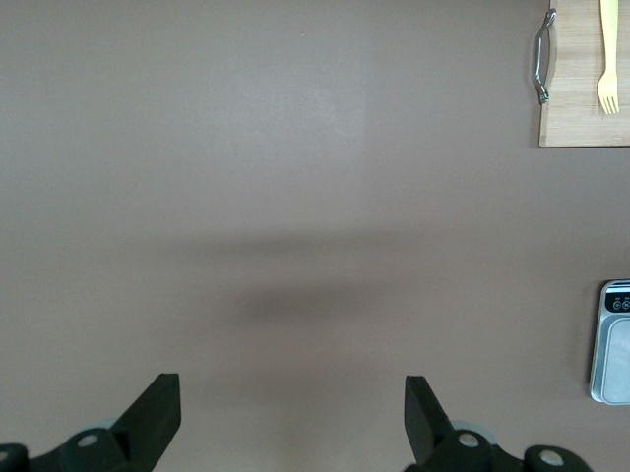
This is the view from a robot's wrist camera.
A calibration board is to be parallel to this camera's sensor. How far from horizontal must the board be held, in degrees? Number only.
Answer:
11
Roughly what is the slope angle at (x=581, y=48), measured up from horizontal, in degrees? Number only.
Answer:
4
